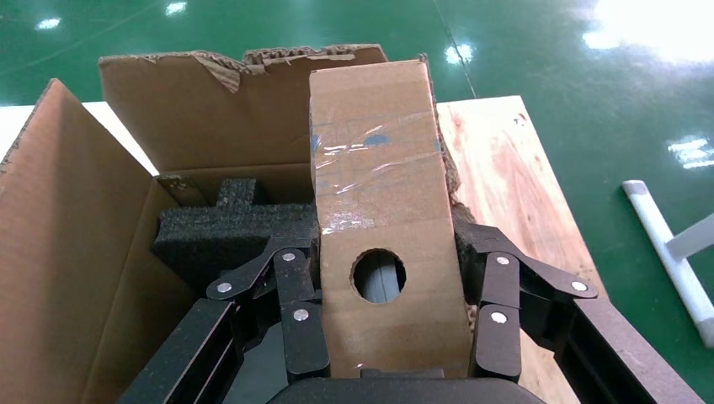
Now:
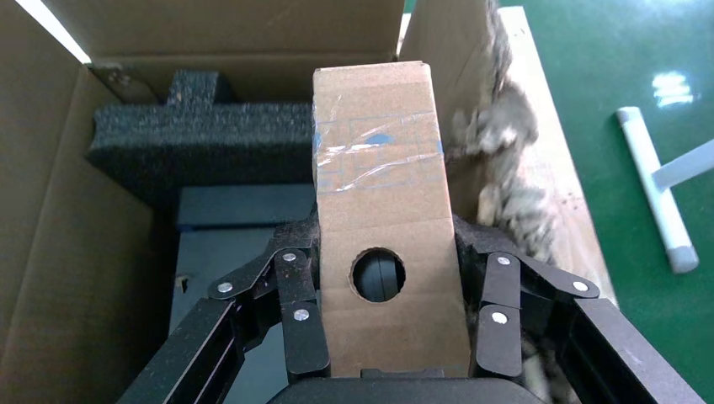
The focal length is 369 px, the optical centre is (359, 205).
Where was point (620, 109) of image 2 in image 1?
[626, 182]
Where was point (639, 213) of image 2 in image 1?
[659, 283]
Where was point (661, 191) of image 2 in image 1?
[678, 261]
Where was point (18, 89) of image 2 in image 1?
[112, 202]
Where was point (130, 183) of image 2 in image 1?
[180, 268]
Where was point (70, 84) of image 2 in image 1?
[143, 192]
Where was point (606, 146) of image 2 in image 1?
[616, 218]
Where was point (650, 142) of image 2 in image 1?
[659, 213]
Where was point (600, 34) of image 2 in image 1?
[598, 115]
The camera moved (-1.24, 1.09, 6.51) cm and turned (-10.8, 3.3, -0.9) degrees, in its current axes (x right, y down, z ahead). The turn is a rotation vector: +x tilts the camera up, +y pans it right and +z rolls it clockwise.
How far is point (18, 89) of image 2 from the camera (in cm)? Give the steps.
Match in image 1: (112, 202)
Lens distortion: small
With the camera's turn undone = (112, 202) rotated by (10.8, -3.3, 0.9) degrees = (75, 125)
Disparity in x = 75 − 18 = 57 px
Pixels from centre = 75 − 359 = -284 px
Depth = (focal length × move right − pixels from centre × move ahead) / disparity = (369 × (-1.24) − (-284) × 6.51) / 57 = (-457.56 − (-1848.84)) / 57 = 1391.28 / 57 = 24.4 cm
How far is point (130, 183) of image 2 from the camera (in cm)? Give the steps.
Match in image 1: (180, 268)
Lens distortion: small
With the camera's turn undone = (180, 268) rotated by (10.8, -3.3, 0.9) degrees = (155, 196)
Disparity in x = 155 − 130 = 25 px
Pixels from centre = 155 − 359 = -204 px
Depth = (focal length × move right − pixels from centre × move ahead) / disparity = (369 × (-1.24) − (-204) × 6.51) / 25 = (-457.56 − (-1328.04)) / 25 = 870.48 / 25 = 34.8 cm
